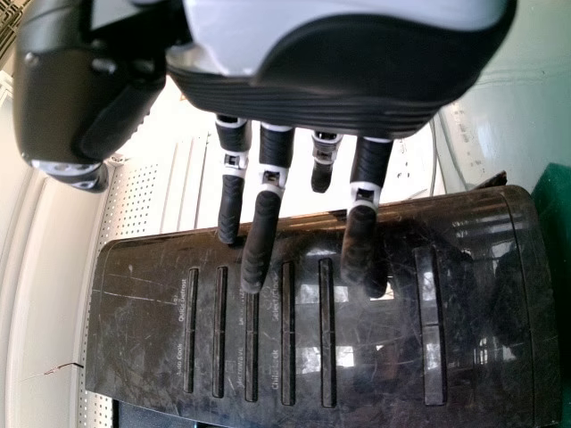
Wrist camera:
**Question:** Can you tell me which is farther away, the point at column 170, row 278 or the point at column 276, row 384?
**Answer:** the point at column 170, row 278

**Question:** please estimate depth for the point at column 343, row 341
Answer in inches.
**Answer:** 5.0 in

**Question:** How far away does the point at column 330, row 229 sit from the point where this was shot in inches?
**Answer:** 5.7 in

